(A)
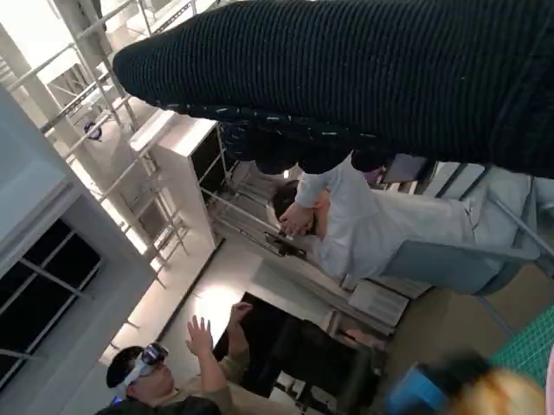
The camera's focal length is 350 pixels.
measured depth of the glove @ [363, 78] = 6 cm
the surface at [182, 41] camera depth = 8 cm
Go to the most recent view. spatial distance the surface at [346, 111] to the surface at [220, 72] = 3 cm
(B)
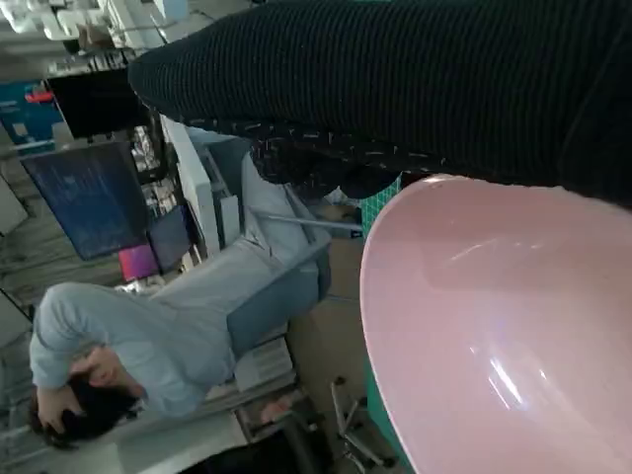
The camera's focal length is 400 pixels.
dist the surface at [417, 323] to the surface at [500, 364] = 5 cm
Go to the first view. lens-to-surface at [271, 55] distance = 7 cm
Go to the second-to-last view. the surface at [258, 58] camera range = 7 cm
